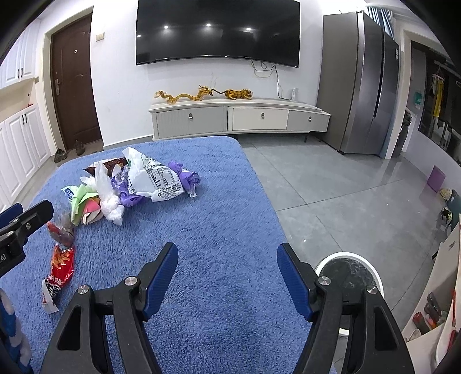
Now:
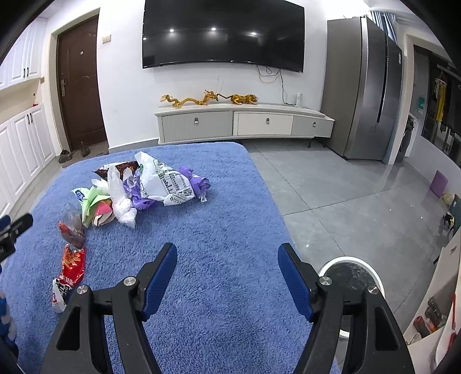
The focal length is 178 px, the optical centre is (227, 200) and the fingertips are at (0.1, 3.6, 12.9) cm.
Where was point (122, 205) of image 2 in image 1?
[109, 202]
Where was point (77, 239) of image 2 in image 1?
[66, 238]
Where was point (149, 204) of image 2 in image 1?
[136, 201]
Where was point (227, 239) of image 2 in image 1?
[216, 236]
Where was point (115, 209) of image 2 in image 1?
[103, 206]
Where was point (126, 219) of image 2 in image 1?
[113, 217]
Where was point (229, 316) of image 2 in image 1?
[218, 318]
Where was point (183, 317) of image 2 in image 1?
[170, 318]
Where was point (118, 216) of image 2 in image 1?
[106, 213]
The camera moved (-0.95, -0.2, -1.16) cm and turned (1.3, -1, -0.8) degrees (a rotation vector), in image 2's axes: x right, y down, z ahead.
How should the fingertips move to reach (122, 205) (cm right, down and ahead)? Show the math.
Match in image 1: (109, 202)
Lens distortion: too large to triangulate
Depth by eye ≈ 22.6 cm
Right of the camera ≈ -15.4 cm
Down from the camera ≈ 0.7 cm
From the fingertips = (right, down, depth) − fingertips = (-15.4, 0.7, 22.6) − (0.1, 3.6, 12.9) = (-15.5, -2.9, 9.7) cm
Would the fingertips close on that exact spot? no
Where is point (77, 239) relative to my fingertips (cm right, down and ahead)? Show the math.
Match in image 1: (66, 238)
Lens distortion: too large to triangulate
Depth by eye ≈ 18.3 cm
Right of the camera ≈ -21.8 cm
Down from the camera ≈ 5.6 cm
From the fingertips = (right, down, depth) − fingertips = (-21.8, 5.6, 18.3) − (0.1, 3.6, 12.9) = (-21.9, 2.0, 5.4) cm
Would the fingertips close on that exact spot? no
